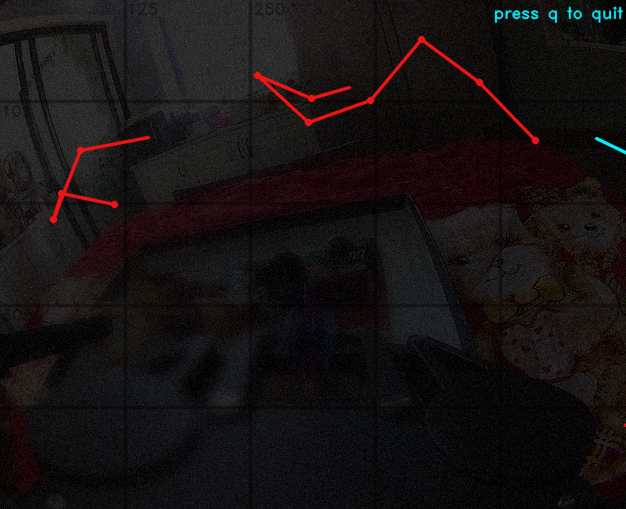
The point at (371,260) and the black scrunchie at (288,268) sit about 2.6 inches from each other.
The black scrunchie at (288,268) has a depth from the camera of 9.0 inches.
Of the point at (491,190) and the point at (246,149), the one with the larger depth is the point at (246,149).
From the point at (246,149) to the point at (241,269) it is 59.8 inches.
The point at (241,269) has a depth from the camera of 11.1 inches.
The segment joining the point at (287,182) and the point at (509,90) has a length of 50.1 inches.
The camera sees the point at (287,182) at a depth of 18.7 inches.
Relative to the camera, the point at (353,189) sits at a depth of 15.7 inches.
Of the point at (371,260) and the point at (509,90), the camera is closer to the point at (371,260).
